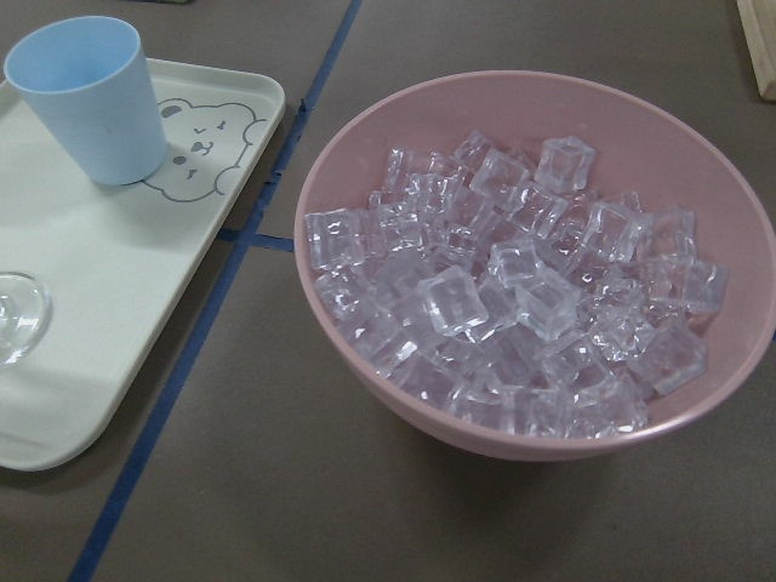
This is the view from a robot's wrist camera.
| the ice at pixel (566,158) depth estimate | 30.0 cm |
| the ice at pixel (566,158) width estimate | 2.7 cm |
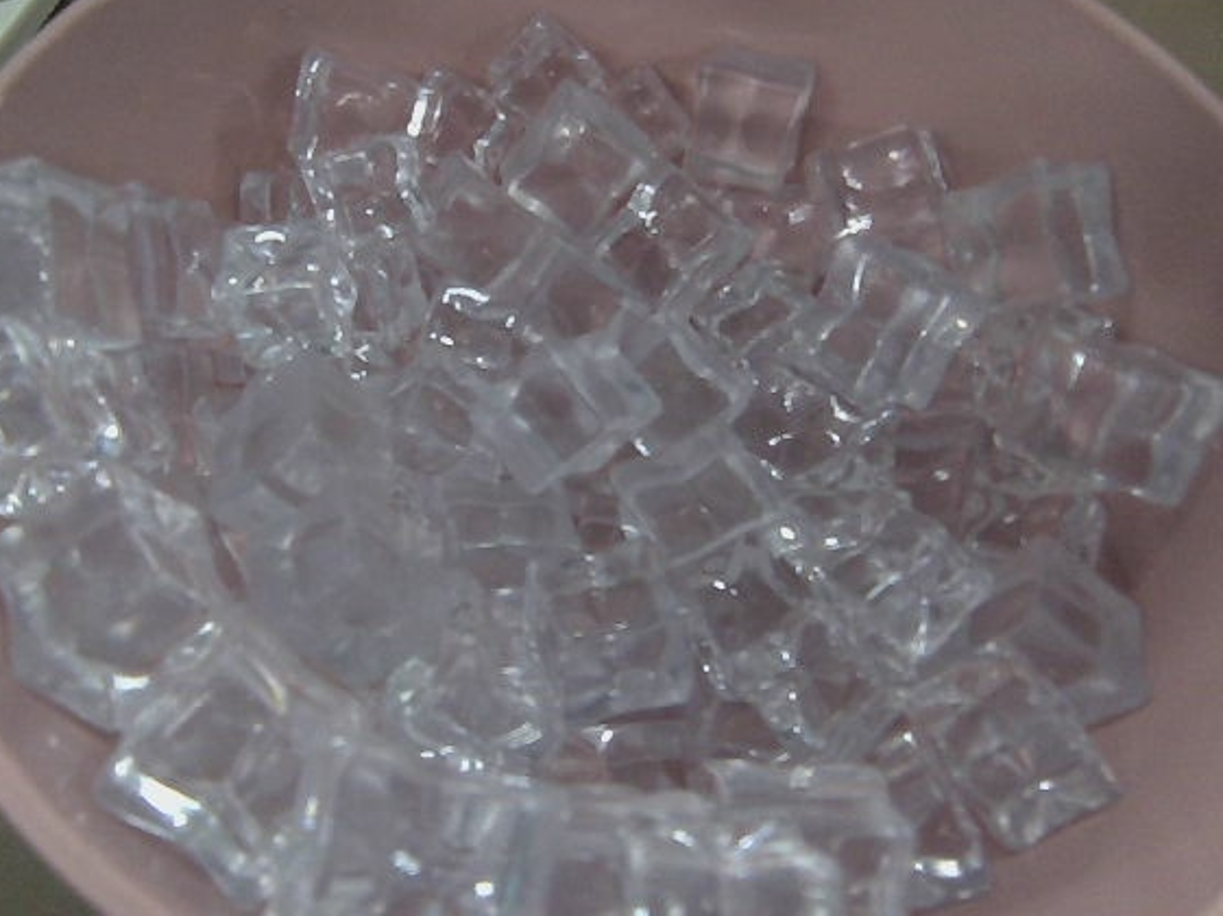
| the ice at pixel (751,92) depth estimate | 20.8 cm |
